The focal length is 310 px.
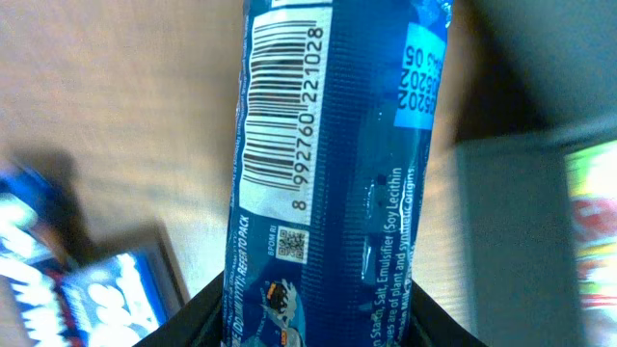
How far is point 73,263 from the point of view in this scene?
15.3 centimetres

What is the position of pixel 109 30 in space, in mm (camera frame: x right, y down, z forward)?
(-109, -77, 167)

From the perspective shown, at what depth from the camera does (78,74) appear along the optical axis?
0.166 meters

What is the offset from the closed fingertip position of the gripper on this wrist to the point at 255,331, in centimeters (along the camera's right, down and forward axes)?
(-1.0, -0.2, -3.3)

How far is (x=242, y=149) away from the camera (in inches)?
2.48

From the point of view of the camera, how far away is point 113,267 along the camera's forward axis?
146 millimetres

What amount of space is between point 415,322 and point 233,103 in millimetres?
144

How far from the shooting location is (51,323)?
0.139 metres

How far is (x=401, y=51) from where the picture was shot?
53 millimetres

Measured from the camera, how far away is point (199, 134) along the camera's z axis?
0.563 feet

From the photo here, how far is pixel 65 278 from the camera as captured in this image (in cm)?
14.5

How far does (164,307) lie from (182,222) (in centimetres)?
4.4

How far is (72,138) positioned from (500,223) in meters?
0.244

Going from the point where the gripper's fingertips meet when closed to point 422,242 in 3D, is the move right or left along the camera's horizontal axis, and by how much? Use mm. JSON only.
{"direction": "right", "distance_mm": 67}

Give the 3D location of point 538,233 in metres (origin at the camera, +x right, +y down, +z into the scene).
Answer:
(0.132, 0.035, 0.180)

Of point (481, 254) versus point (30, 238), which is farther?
point (481, 254)

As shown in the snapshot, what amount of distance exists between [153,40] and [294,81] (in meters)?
0.152

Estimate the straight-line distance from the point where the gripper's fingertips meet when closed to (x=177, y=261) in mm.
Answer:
106

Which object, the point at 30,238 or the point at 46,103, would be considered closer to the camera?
the point at 30,238

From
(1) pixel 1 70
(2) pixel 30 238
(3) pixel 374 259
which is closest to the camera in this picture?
(3) pixel 374 259

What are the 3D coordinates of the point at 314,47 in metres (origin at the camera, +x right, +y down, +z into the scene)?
(0.001, -0.021, 0.053)

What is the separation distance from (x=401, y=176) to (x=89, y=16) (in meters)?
0.194

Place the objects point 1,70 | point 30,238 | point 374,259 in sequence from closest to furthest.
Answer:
1. point 374,259
2. point 30,238
3. point 1,70

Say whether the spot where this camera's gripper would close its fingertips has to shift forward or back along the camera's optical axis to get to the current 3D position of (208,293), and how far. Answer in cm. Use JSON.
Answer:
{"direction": "back", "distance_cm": 2.1}

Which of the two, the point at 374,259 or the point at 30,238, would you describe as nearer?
the point at 374,259

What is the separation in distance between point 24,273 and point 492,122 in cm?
25.2

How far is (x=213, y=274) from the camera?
0.567ft
